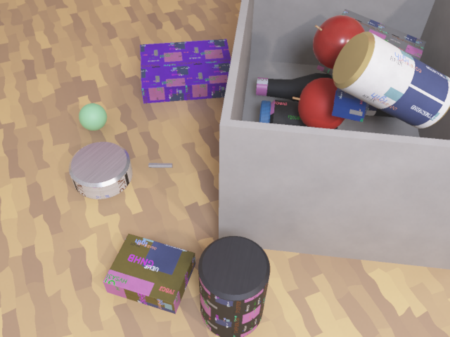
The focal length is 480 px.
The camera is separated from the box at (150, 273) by 57cm.
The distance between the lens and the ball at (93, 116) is 73cm.
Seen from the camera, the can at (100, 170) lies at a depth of 66cm.
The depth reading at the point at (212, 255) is 49cm.
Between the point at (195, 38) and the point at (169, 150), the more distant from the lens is the point at (195, 38).
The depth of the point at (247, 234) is 60cm.
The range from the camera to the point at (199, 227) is 65cm.
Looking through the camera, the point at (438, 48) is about 71cm away.
